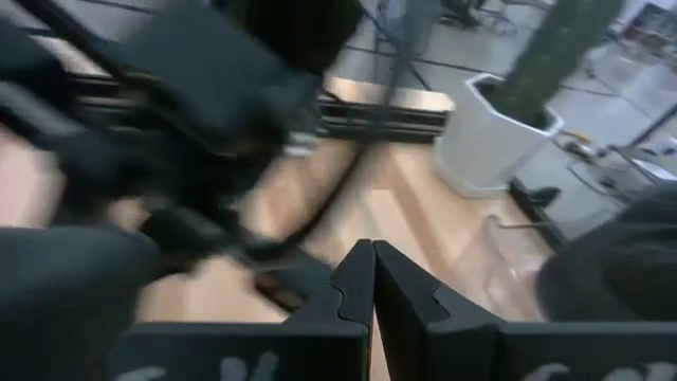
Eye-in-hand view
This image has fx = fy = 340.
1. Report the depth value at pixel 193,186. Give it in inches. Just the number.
5.6
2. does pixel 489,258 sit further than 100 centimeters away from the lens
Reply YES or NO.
NO.
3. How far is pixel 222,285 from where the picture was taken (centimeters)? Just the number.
31.5
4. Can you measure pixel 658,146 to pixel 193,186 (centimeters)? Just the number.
403.4
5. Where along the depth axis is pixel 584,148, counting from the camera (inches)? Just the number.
119.6
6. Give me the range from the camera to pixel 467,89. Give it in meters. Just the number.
0.475
